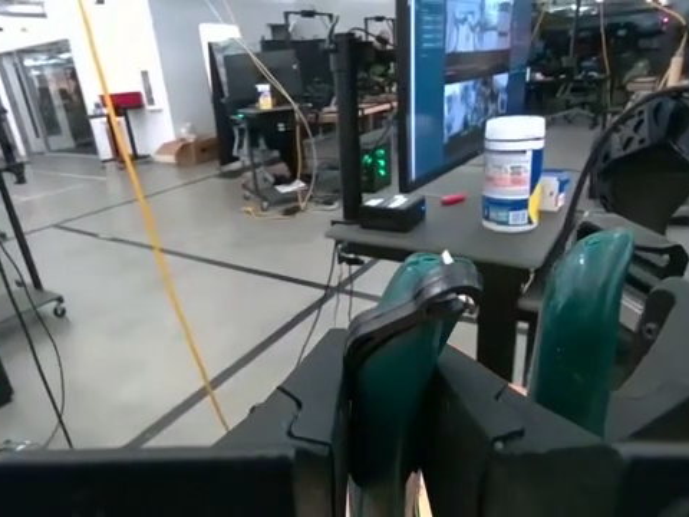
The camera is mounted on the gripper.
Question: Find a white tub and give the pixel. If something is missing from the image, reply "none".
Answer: (513, 171)

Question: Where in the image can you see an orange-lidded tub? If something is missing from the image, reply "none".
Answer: none

